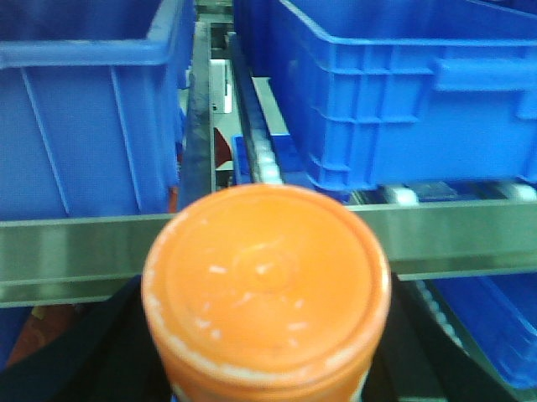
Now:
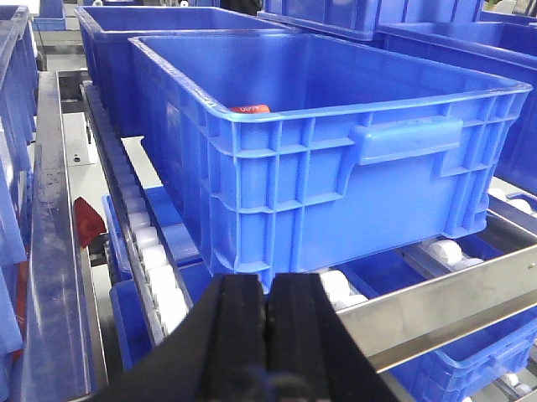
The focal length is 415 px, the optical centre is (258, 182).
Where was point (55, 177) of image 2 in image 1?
[203, 96]
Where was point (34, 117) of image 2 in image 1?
[191, 56]
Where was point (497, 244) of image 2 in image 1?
out of view
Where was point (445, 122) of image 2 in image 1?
[522, 62]
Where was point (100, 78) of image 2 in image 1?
[242, 26]
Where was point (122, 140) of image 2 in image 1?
[254, 80]
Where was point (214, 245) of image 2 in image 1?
[310, 150]
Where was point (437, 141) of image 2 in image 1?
[515, 79]
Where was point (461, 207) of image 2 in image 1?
out of view
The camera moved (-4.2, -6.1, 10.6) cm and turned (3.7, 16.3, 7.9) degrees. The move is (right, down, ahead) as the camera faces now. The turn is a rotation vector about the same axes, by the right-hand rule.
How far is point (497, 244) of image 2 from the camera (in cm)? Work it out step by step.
In image 1: out of view, so can't triangulate
Depth ≈ 49.8 cm
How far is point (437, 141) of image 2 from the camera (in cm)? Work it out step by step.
In image 1: (515, 79)
Lens distortion: small
Corrected for the turn = (515, 79) rotated by (-3.7, -16.3, -7.9) degrees = (359, 95)
Disparity in x = 359 - 437 = -78 px
Pixels from centre = 359 - 258 = 101 px
Depth = (focal length × move right - pixels from centre × move ahead) / disparity = (415 × (-4.2) - 101 × 10.6) / (-78) = (-1743 - 1070.6) / (-78) = -2813.6 / (-78) = 36.1 cm
